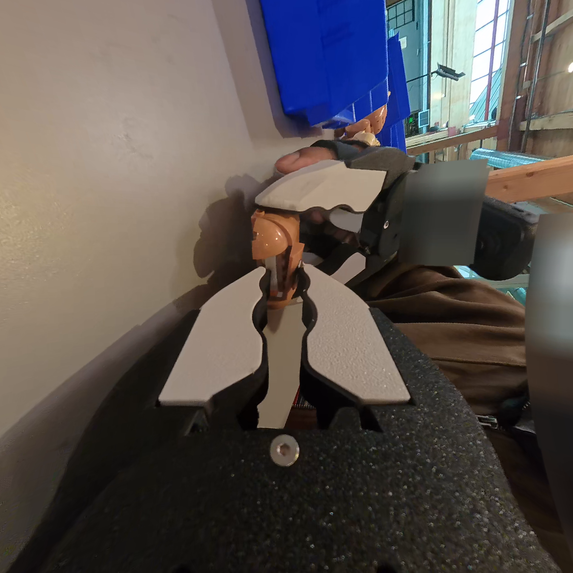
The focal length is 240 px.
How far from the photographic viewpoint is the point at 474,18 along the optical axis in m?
4.31

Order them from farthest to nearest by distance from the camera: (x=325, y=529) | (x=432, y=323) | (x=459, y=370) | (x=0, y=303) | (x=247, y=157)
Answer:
(x=432, y=323)
(x=459, y=370)
(x=247, y=157)
(x=0, y=303)
(x=325, y=529)

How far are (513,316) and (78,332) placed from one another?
15.79 inches

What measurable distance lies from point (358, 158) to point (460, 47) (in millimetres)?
7041

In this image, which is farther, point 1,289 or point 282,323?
point 282,323

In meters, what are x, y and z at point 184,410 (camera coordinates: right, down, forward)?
(-0.026, 0.032, 0.061)

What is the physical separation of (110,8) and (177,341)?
0.14m

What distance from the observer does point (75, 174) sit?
8.4cm

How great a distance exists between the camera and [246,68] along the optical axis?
0.19 metres

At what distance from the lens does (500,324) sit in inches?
11.75

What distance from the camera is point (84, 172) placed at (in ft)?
0.28

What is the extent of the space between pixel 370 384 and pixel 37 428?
0.327 ft

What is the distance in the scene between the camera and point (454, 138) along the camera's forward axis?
14.982 ft

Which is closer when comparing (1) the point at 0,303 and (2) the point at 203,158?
(1) the point at 0,303

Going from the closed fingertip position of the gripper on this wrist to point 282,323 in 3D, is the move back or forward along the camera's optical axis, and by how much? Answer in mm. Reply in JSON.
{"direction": "forward", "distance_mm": 86}

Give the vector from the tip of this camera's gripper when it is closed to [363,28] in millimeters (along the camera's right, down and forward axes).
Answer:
(62, -198, 49)

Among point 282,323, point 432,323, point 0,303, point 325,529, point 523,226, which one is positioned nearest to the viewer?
point 325,529

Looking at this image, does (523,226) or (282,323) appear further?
(282,323)

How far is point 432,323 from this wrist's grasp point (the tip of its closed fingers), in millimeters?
254

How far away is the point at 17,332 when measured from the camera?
70mm

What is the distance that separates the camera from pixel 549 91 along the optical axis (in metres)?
3.75

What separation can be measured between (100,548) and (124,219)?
99 millimetres

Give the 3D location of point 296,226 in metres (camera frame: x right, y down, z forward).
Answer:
(0.006, -0.035, 0.138)

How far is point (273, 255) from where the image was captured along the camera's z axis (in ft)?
0.42

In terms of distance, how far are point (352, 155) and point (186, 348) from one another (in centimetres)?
15.3

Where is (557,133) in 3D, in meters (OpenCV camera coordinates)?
(4.086, -2.302, 3.619)

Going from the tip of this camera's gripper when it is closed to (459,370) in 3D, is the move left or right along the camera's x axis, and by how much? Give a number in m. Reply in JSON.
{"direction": "right", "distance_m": 0.190}
